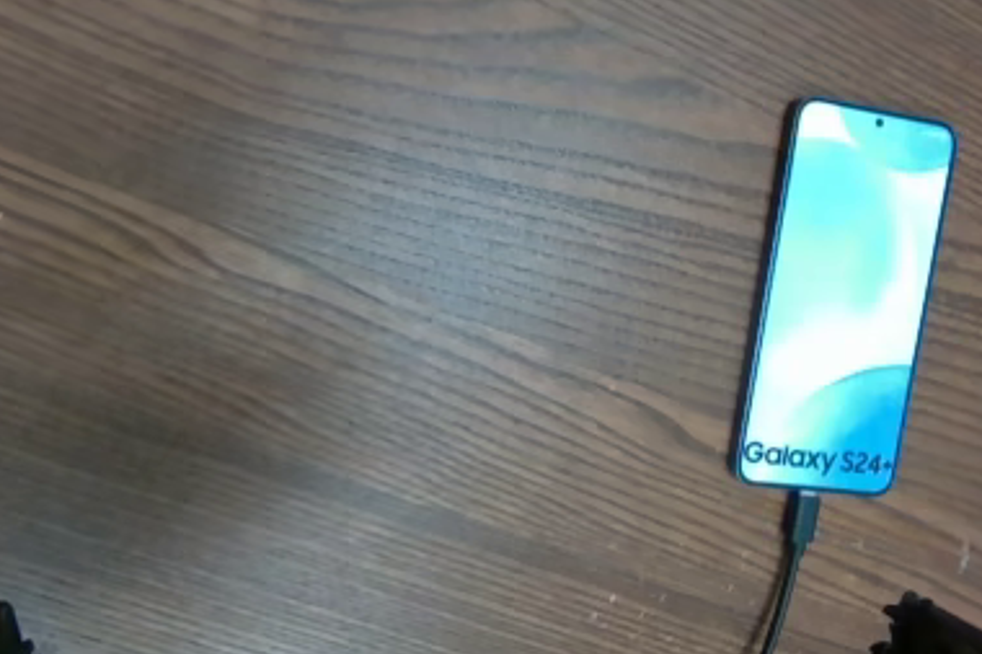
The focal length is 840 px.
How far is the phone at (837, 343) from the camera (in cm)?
34.0
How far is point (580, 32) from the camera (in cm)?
31.7
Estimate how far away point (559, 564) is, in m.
0.339
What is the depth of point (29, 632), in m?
0.302
